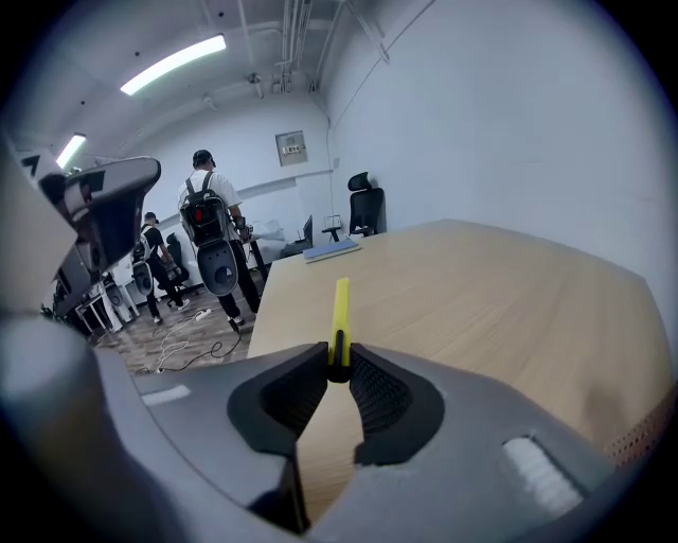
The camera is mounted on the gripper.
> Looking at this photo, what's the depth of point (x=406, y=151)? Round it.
roughly 0.96 meters
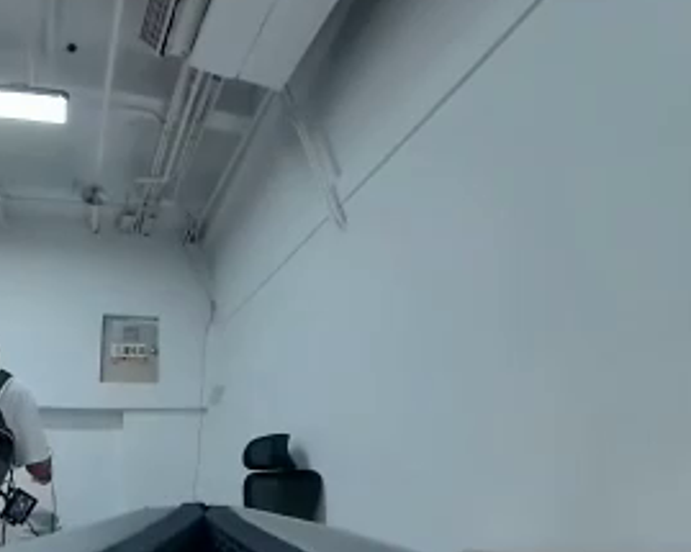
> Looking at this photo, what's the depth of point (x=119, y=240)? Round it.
roughly 2.75 meters
